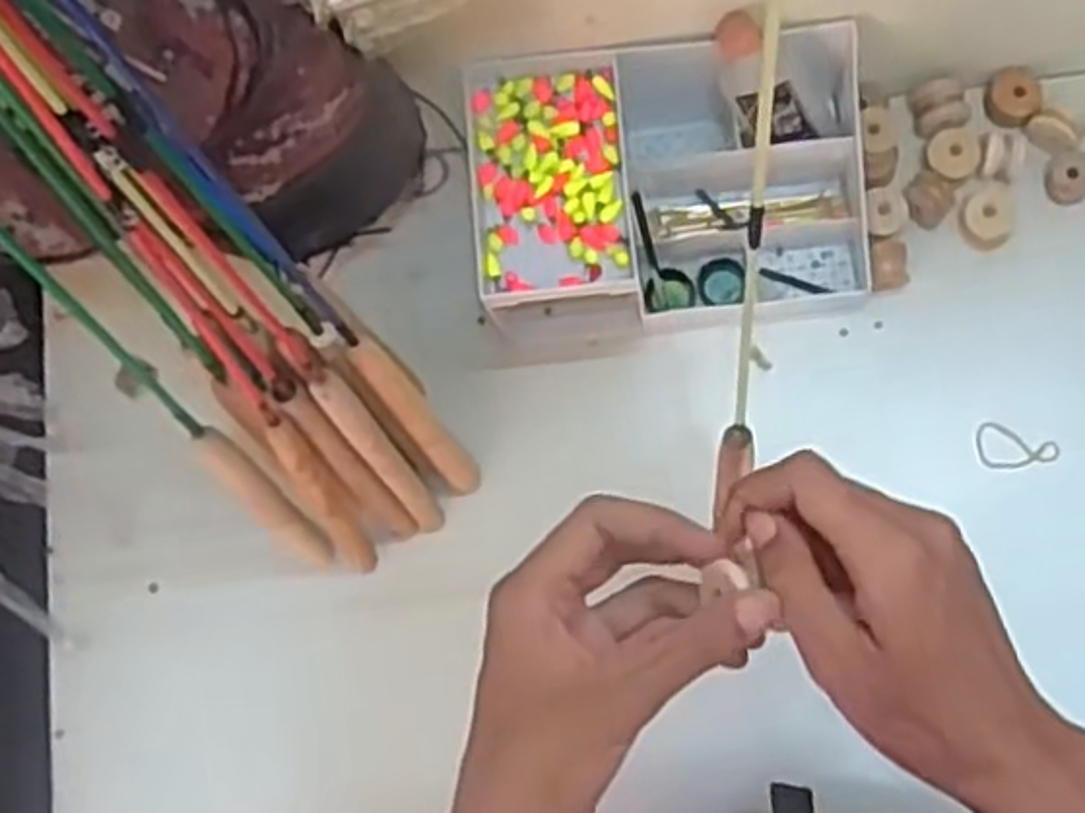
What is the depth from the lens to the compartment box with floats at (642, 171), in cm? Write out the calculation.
Edge pixels: (468, 171), (864, 171)
Real size across the view ~ 24.1 cm
Size in the image = 864 - 468 = 396 px
Focal length ~ 1200 px
Depth = focal length * real size / size in the image = 1200 * 24.1 / 396 = 73.0 cm
